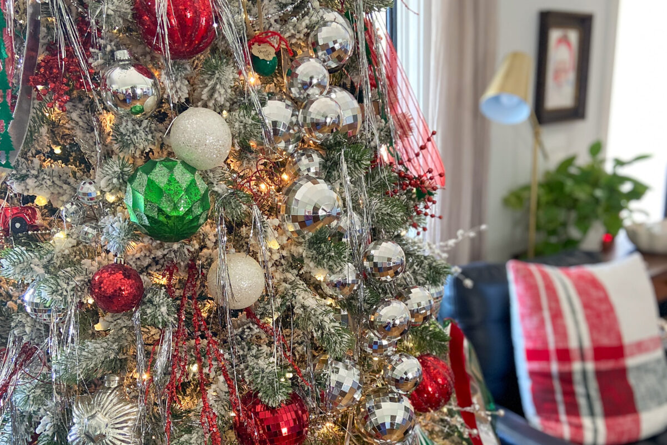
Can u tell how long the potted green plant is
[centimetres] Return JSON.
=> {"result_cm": 54.3}
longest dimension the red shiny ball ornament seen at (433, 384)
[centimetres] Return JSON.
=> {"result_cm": 8.2}
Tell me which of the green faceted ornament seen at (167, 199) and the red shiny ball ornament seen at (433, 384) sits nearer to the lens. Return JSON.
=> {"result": "green faceted ornament"}
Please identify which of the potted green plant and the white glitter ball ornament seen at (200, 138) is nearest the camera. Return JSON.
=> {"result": "white glitter ball ornament"}
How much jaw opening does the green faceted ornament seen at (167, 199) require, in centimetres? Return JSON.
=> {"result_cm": 9.9}
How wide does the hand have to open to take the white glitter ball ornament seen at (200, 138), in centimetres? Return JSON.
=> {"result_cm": 7.8}
